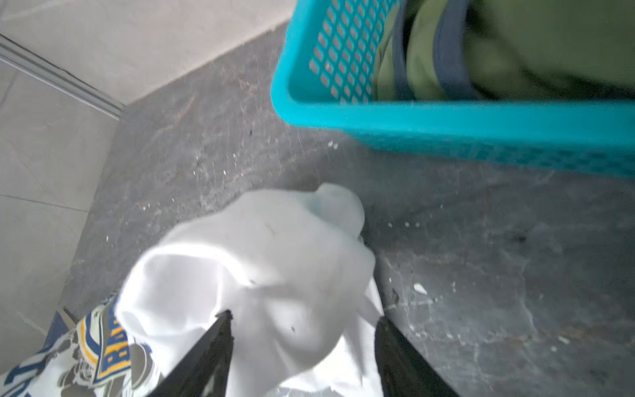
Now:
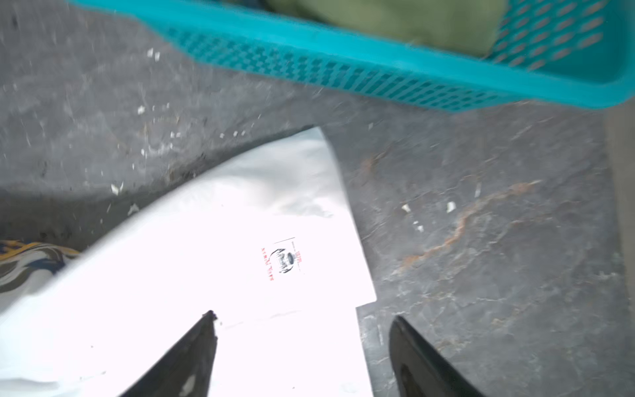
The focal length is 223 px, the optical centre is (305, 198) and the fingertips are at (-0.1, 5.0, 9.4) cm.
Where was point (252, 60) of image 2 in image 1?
[436, 148]
